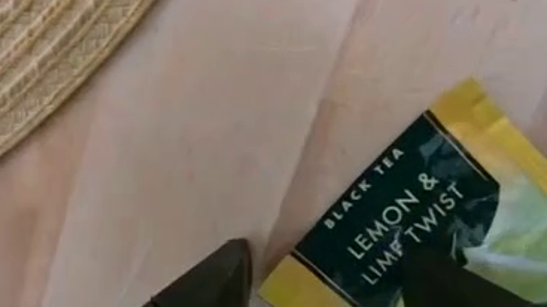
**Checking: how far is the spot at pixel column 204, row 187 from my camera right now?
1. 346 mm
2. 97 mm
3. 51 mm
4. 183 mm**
2.

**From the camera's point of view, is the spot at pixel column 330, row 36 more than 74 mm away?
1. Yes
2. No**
1.

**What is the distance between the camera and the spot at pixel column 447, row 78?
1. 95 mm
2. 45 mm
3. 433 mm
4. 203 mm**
1.

